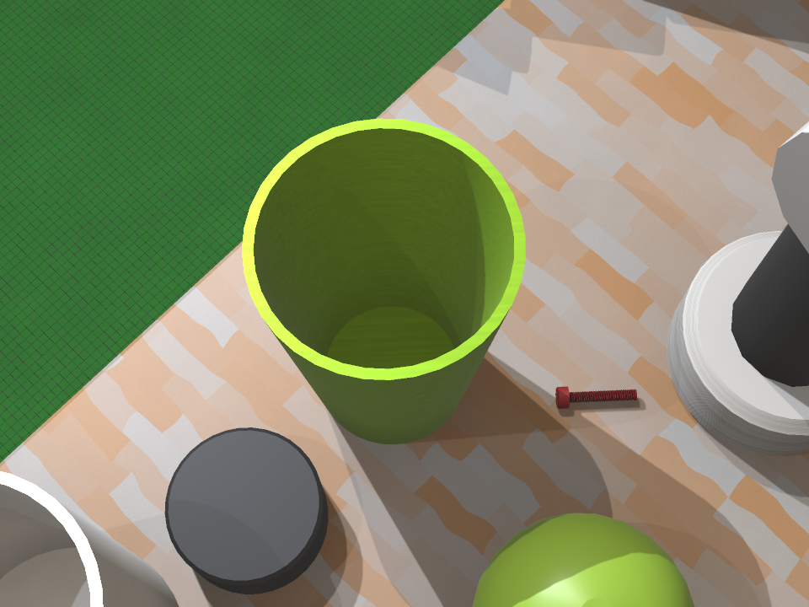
- If you stretched a string from the cylinder at (247, 510) straight to the bolt at (591, 396), how long would it be? (Unit: centimetres)
- Roughly 12.3cm.
- If you stretched a string from the surface at (759, 238) straight to the cup at (385, 270), how long would it be? (Unit: centimetres)
- Roughly 12.6cm.
- If you stretched a string from the surface at (464, 317) straight to the surface at (442, 313), how long would it be? (Unit: centimetres)
- Roughly 2.1cm.
- If you stretched a string from the surface at (312, 124) straight to the surface at (700, 173), how long would it be? (Unit: centimetres)
- Roughly 92.3cm.
- If you stretched a string from the surface at (380, 333) straight to the surface at (684, 349), how long would it be? (Unit: centimetres)
- Roughly 10.4cm.
- I'm trying to figure out how much farther back the surface at (312, 124) is than the cup at (385, 270). Any idea? (Unit: centimetres)
- That's about 93.2cm.
- Less than 16cm from the camera: is that where the cylinder at (247, 510) is? True or false?
- False.
- How far is the bolt at (591, 396) from where the picture was taken? (Unit: centimetres)
- Around 41.3cm.
